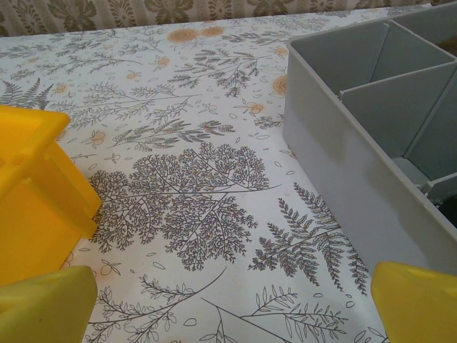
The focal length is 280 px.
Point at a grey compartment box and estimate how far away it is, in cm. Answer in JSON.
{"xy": [370, 112], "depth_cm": 15.8}
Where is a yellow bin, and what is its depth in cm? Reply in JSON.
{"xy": [50, 204], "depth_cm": 14.9}
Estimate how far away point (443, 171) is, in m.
0.177
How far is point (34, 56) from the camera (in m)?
0.362
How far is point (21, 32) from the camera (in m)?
0.423
